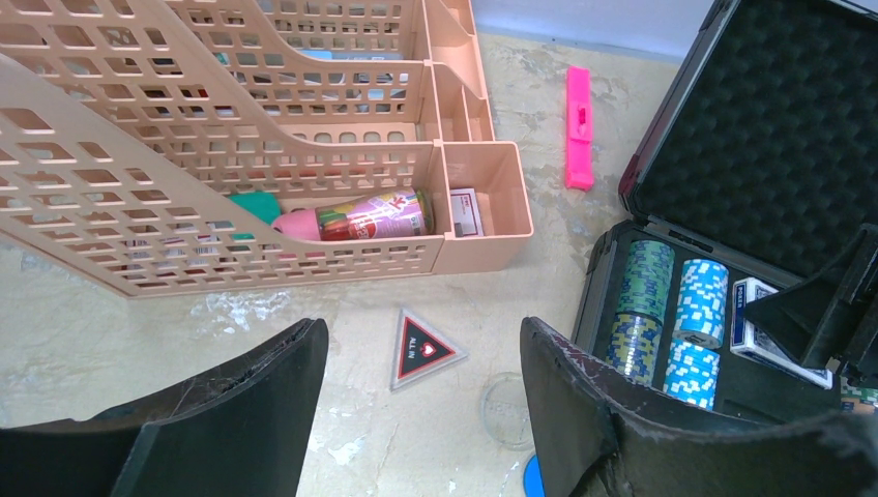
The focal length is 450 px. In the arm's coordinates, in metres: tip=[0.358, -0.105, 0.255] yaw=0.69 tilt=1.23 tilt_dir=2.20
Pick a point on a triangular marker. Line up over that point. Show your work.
Triangular marker: at (425, 352)
Going straight down, the gripper lands at: (389, 394)
Error right in the image ≈ 0.028 m
Error up in the image ≈ 0.033 m
Image right, in the arm's axes = (cos(yaw), sin(yaw)) = (cos(0.69), sin(0.69)) = (0.771, 0.637)
Image up, in the arm's axes = (-sin(yaw), cos(yaw)) = (-0.637, 0.771)
Move = error right × image right + error up × image up = 0.028 × (0.771, 0.637) + 0.033 × (-0.637, 0.771) = (0.001, 0.043) m
Target = tip + move = (0.358, -0.105) + (0.001, 0.043) = (0.359, -0.062) m
Length of the move = √(0.001² + 0.043²) = 0.043 m
Lined up before moving (within 0.02 m)? 0.043 ≥ 0.02, so no
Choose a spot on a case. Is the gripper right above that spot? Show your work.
Case: at (748, 185)
Going straight down, the gripper lands at: (389, 394)
Error right in the image ≈ 0.313 m
Error up in the image ≈ 0.178 m
Image right, in the arm's axes = (cos(yaw), sin(yaw)) = (cos(0.69), sin(0.69)) = (0.771, 0.637)
Image up, in the arm's axes = (-sin(yaw), cos(yaw)) = (-0.637, 0.771)
Move = error right × image right + error up × image up = 0.313 × (0.771, 0.637) + 0.178 × (-0.637, 0.771) = (0.128, 0.337) m
Target = tip + move = (0.358, -0.105) + (0.128, 0.337) = (0.486, 0.232) m
Length of the move = √(0.128² + 0.337²) = 0.360 m
Lined up (within 0.02 m)? 0.360 ≥ 0.02, so no
